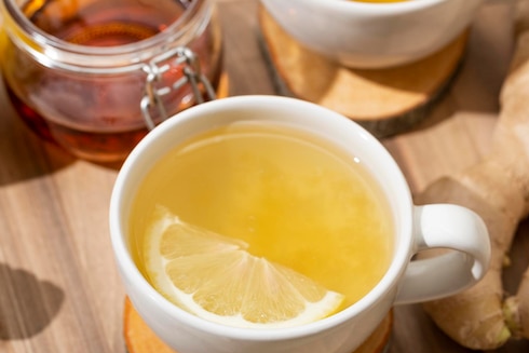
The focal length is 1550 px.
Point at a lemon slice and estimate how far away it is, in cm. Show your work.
Pixel: (228, 277)
Edges: (144, 243), (329, 314)
Span in the image = sqrt((329 - 144)^2 + (314 - 243)^2) = 198 px
Physical span: about 6.5 cm
Distance = focal length * physical span / span in the image = 1550 * 6.5 / 198 = 50.9 cm
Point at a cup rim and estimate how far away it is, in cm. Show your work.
Pixel: (241, 333)
Edges: (111, 203), (411, 240)
Span in the image = sqrt((411 - 111)^2 + (240 - 203)^2) = 302 px
Physical span: about 9.6 cm
Distance = focal length * physical span / span in the image = 1550 * 9.6 / 302 = 49.3 cm
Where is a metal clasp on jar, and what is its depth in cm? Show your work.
Pixel: (162, 91)
Edges: (140, 110), (199, 59)
Span in the image = sqrt((199 - 140)^2 + (110 - 59)^2) = 78 px
Physical span: about 2.9 cm
Distance = focal length * physical span / span in the image = 1550 * 2.9 / 78 = 57.6 cm
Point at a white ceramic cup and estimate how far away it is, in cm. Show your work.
Pixel: (324, 331)
Edges: (113, 247), (486, 257)
Span in the image = sqrt((486 - 113)^2 + (257 - 247)^2) = 373 px
Physical span: about 12.0 cm
Distance = focal length * physical span / span in the image = 1550 * 12.0 / 373 = 49.9 cm
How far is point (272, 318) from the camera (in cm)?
49.4
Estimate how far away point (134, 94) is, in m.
0.580
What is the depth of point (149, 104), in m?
0.575
